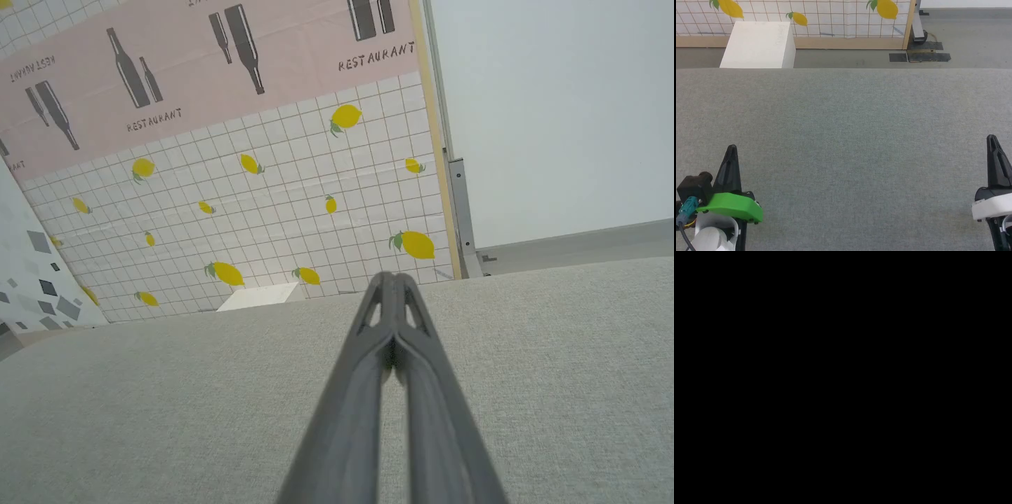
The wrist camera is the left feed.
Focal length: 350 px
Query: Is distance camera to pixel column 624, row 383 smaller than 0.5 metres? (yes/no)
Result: Yes.
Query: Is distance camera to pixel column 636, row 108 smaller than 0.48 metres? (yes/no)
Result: No.
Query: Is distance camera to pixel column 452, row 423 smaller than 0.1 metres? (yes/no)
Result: Yes.
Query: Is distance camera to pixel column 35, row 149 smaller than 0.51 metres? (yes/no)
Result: No.
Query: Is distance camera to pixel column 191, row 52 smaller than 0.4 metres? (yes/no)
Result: No.
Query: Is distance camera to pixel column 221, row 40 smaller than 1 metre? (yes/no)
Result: Yes.
